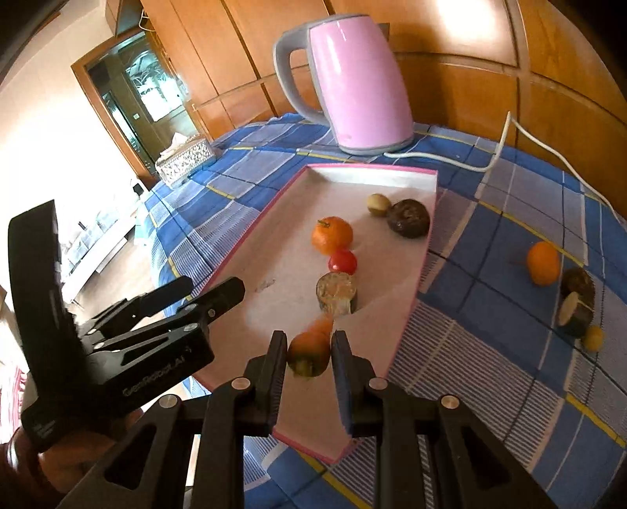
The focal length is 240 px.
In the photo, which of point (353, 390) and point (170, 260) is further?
point (170, 260)

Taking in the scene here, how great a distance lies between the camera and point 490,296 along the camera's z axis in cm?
16.7

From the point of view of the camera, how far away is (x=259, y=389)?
0.075m

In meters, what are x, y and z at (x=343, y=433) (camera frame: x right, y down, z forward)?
(0.025, 0.113, 0.142)

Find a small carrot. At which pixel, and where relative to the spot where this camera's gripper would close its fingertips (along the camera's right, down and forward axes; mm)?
[309, 350], offset (-1, -1, -21)

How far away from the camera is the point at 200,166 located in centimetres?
60.7

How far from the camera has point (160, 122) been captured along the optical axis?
272.2 cm

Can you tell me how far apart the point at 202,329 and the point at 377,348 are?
5.04 inches

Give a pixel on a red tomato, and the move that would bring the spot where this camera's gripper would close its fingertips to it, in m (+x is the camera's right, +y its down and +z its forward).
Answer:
[342,261], offset (0.028, -0.046, 0.078)

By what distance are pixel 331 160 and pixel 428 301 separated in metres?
0.296

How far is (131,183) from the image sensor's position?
1665mm

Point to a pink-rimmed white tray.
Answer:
(415, 274)

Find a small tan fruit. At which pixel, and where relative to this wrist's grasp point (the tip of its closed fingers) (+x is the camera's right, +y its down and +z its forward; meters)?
(378, 204), offset (0.074, -0.110, 0.115)

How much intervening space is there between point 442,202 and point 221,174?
0.491 metres

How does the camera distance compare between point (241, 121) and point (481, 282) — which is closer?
point (481, 282)

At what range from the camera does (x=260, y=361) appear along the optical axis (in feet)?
0.301

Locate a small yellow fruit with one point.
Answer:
(594,336)

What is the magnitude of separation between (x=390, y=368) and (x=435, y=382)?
1.45 inches

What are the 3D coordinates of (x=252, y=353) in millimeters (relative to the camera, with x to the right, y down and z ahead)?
(-50, 72, 203)

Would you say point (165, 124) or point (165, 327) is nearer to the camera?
point (165, 327)

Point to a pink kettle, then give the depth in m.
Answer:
(353, 82), 0.264 m

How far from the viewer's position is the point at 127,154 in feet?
5.456

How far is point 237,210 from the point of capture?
1.227 ft
